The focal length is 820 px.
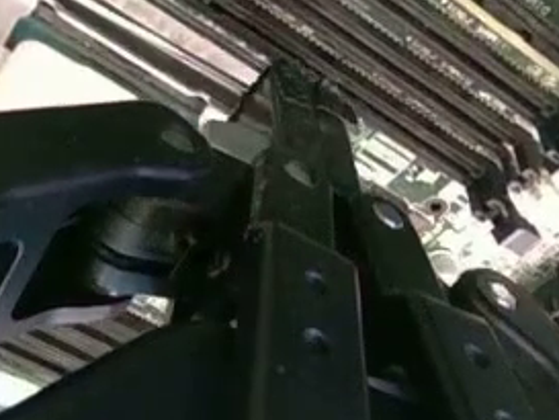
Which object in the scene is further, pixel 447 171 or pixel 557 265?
pixel 557 265

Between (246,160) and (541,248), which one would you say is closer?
(246,160)

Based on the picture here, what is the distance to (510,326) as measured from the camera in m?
0.11

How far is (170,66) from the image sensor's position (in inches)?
6.42

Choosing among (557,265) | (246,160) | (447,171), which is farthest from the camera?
(557,265)

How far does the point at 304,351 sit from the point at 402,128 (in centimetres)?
10.1

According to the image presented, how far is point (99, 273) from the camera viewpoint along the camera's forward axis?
0.10 meters

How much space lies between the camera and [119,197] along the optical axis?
0.329ft

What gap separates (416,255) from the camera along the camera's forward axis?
118 mm

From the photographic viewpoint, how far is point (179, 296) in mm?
112

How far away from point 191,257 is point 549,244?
0.371 ft

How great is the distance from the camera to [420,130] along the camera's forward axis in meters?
0.17

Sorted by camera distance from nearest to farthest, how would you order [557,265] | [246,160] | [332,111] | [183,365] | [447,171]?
[183,365] → [246,160] → [332,111] → [447,171] → [557,265]

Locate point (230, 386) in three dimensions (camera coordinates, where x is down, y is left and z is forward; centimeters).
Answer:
(1.7, 0.5, 7.9)

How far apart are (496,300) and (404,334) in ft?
0.08

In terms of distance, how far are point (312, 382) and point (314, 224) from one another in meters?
0.04

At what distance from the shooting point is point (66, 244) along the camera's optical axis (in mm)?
103

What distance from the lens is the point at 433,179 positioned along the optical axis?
18.5cm

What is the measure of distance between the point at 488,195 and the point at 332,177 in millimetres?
61

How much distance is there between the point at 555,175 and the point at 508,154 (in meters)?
0.01

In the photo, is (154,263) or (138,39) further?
(138,39)

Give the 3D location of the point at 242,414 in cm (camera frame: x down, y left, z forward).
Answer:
(1.8, 0.3, 7.2)

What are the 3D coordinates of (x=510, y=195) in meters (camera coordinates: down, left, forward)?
(-0.003, -0.048, 0.171)
